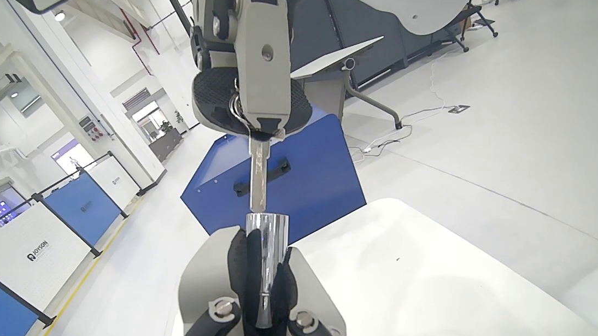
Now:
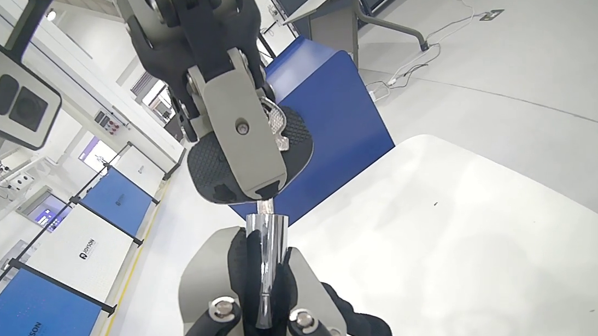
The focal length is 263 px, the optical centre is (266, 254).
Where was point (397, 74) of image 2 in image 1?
[373, 144]
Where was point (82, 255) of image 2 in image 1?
[31, 256]
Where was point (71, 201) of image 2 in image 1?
[33, 198]
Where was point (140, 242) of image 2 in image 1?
[98, 253]
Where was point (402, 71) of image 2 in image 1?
[377, 143]
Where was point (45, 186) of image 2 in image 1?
[7, 177]
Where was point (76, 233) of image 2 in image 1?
[29, 231]
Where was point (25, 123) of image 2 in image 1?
moved
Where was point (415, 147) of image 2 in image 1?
[383, 207]
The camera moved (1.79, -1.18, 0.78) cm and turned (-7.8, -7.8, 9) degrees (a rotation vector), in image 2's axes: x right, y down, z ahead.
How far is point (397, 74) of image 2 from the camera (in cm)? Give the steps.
Same point in image 1: (373, 144)
Lens distortion: too large to triangulate
Estimated depth: about 208.4 cm
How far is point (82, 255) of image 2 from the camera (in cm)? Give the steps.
Same point in image 1: (31, 256)
Lens distortion: too large to triangulate
Estimated depth: about 345.9 cm
